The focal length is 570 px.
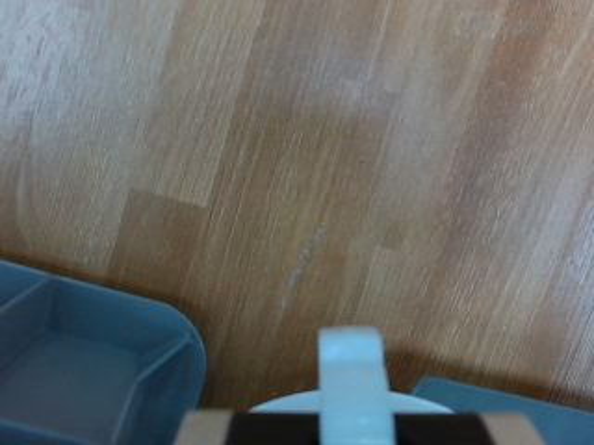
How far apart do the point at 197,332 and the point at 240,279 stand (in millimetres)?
25

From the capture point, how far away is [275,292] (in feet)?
0.69

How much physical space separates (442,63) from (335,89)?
0.129ft

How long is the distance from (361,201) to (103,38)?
0.10m

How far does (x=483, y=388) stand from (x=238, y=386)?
8.9 cm

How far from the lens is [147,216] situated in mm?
202

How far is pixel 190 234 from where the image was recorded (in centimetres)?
20.4

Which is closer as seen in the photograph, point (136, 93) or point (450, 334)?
point (136, 93)

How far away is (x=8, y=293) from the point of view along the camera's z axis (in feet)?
0.61

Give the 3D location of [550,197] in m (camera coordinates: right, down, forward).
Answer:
(0.091, -0.009, 0.213)

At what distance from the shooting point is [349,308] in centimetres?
21.4

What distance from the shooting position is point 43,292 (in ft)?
0.60

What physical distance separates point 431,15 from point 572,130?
67 millimetres

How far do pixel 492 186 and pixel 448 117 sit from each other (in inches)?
1.21

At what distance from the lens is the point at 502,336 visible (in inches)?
8.68

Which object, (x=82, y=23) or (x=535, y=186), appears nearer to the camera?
(x=82, y=23)

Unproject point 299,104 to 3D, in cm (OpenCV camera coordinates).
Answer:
(-0.2, -4.1, 20.0)

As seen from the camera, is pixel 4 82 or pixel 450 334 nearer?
pixel 4 82

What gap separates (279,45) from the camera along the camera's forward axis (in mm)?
196

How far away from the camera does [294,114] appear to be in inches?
7.90

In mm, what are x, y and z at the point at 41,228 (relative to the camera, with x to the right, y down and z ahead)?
(-93, 3, 200)
